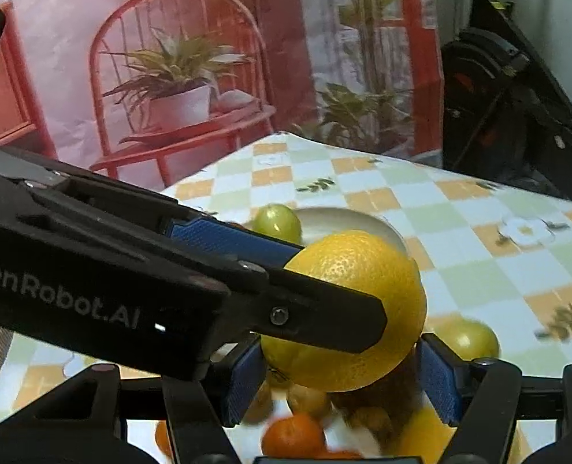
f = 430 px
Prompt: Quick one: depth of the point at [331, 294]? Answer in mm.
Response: 104 millimeters.

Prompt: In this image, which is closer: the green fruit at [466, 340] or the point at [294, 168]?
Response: The green fruit at [466, 340].

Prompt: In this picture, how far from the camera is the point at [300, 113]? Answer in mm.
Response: 1037 millimeters.

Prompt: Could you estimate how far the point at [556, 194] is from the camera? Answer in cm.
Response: 110.5 centimeters.

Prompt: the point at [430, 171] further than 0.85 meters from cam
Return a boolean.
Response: False

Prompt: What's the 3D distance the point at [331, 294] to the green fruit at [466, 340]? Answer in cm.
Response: 15.8 centimeters.

